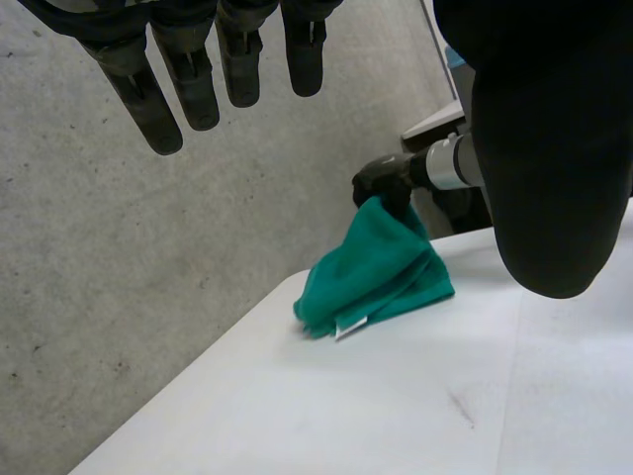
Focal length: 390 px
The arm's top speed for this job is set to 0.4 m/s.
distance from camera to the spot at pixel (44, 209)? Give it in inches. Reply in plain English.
Somewhere near 22.3 inches.

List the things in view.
In view are a green cloth, a white table, a grey floor, black robotic fingers and a second dark gripper on an arm.

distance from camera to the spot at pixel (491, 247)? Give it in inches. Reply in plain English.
Its depth is about 23.2 inches.

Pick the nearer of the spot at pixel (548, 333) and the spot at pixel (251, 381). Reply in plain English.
That would be the spot at pixel (548, 333).

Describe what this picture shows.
A black robotic hand's fingers frame a view of a white table by a grey floor, where another dark gripper is touching a folded green cloth.

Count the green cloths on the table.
There is one green cloth on the table.

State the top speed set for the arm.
The arm's top speed is set to 0.4 m/s.

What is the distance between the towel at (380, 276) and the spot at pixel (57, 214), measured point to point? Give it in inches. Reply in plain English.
19.2 inches or so.

